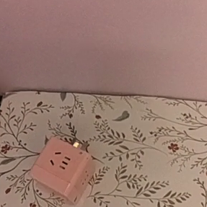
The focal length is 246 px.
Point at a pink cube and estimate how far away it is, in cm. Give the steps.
Pixel: (63, 169)
Endpoints: (52, 190), (78, 147)
Size in pixels = sqrt((78 - 52)**2 + (190 - 147)**2) = 50 px
Real size ~ 6.0 cm
Distance = focal length * real size / size in pixels = 246 * 6.0 / 50 = 29.5 cm
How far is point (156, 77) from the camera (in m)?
0.359
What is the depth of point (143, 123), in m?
0.376
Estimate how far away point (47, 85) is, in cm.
39.7
